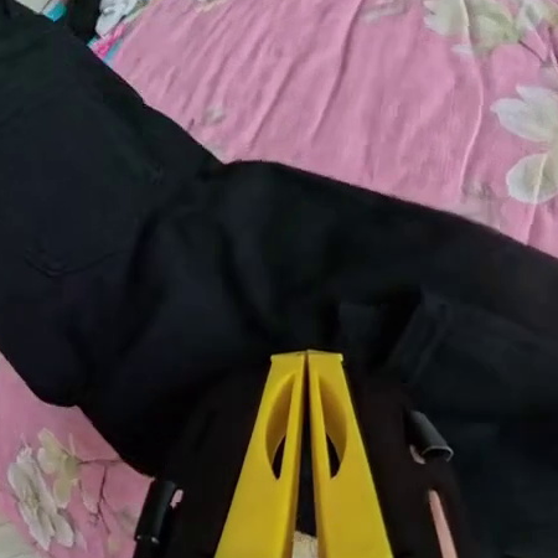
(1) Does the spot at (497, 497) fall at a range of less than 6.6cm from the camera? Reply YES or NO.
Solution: NO
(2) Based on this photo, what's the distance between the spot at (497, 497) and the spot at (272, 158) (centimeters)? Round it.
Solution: About 27cm apart.
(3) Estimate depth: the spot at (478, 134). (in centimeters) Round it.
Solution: Roughly 21cm.
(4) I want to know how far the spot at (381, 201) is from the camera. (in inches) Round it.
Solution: I'd estimate 8in.
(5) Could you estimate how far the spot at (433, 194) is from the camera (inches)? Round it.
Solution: Roughly 8in.
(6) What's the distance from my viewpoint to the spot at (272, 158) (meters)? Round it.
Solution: Approximately 0.26m.
